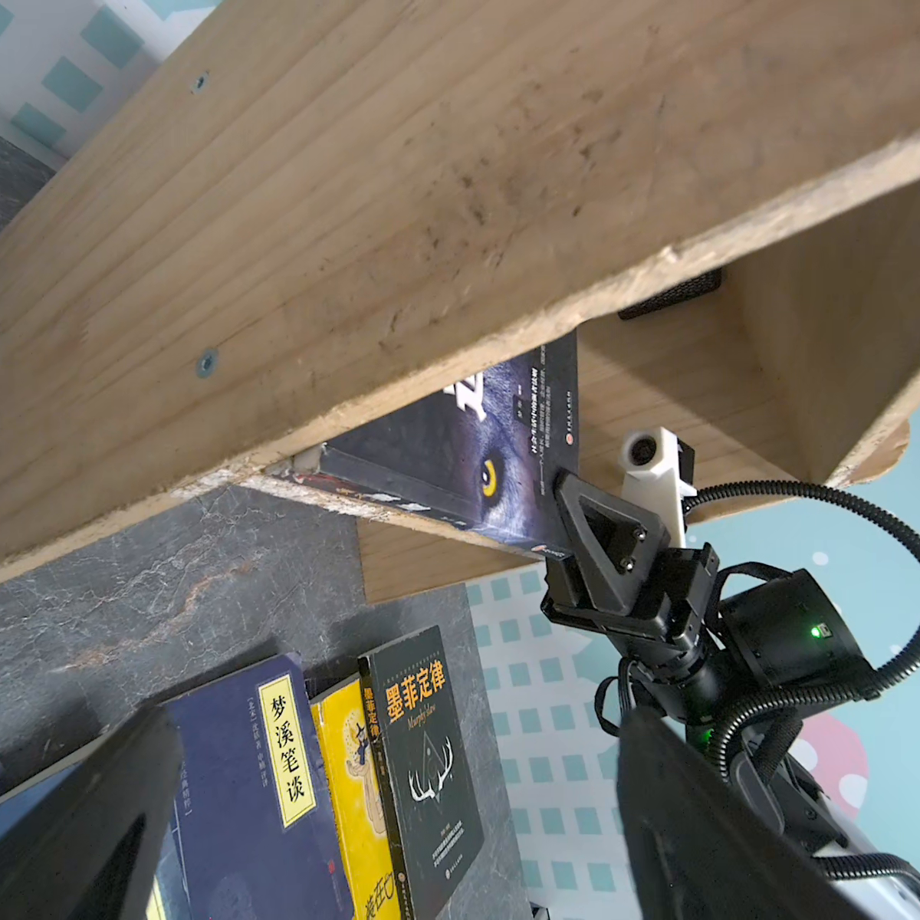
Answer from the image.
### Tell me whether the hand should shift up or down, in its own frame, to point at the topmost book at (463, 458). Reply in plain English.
For pointing at the topmost book at (463, 458), the required vertical shift in the end effector's frame is down.

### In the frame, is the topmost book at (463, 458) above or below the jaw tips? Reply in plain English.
In the frame, the topmost book at (463, 458) is above the jaw tips.

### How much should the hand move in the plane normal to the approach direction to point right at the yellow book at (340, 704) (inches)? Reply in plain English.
To center the yellow book at (340, 704) on the tool axis, the gripper moves 1.6 in left and 11.6 in down.

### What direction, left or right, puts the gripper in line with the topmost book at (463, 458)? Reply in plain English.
To line up with the topmost book at (463, 458), the gripper must shift right.

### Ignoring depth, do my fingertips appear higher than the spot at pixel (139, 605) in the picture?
No.

